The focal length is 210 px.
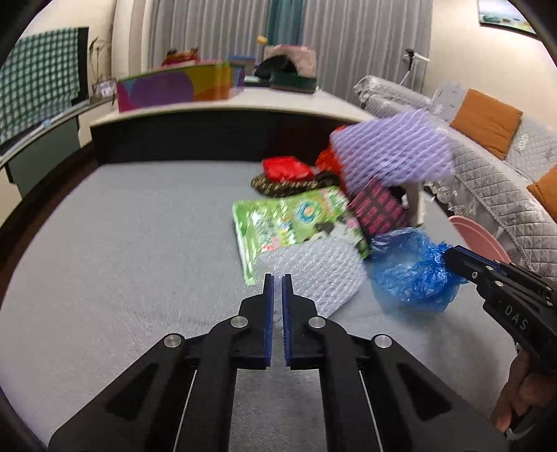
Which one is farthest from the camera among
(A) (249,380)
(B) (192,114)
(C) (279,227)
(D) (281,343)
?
(B) (192,114)

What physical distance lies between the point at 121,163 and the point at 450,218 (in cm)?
72.2

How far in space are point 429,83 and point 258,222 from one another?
2.573m

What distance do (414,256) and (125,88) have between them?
0.528 meters

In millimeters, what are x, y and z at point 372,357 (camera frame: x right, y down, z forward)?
(33, 47, 61)

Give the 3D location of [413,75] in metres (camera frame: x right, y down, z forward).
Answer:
(1.388, -1.563, 1.464)

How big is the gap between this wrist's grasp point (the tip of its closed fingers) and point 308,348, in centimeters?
6.4

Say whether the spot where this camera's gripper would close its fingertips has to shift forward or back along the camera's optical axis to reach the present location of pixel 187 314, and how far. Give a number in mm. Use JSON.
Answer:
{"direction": "forward", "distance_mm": 22}

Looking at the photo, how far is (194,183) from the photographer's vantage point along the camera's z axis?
0.295 m

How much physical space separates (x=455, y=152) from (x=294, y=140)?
75.9cm

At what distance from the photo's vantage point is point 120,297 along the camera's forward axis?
0.150 metres

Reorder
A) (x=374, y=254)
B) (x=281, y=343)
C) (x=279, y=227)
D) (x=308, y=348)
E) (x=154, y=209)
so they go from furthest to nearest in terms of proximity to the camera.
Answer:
(x=154, y=209)
(x=279, y=227)
(x=374, y=254)
(x=281, y=343)
(x=308, y=348)

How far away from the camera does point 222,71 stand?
0.958ft

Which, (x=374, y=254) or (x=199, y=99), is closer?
(x=374, y=254)

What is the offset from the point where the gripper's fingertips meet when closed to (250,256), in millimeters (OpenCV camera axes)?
(-26, -7, 68)

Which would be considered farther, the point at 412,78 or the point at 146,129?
the point at 412,78

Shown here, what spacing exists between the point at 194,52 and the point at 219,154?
0.325 meters

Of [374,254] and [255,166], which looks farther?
[255,166]

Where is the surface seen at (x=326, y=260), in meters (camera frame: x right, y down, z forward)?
(0.037, 0.026, 0.163)

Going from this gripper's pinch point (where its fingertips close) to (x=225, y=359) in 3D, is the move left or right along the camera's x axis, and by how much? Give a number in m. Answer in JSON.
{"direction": "left", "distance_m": 0.017}

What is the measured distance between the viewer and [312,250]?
16.2 centimetres

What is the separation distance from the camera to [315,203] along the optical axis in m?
0.224

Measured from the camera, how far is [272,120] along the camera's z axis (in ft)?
1.025

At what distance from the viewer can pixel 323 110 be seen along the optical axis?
324 mm

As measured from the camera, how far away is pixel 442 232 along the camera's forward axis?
270 millimetres

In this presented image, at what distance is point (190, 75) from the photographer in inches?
11.02

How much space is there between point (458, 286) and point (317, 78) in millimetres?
2231
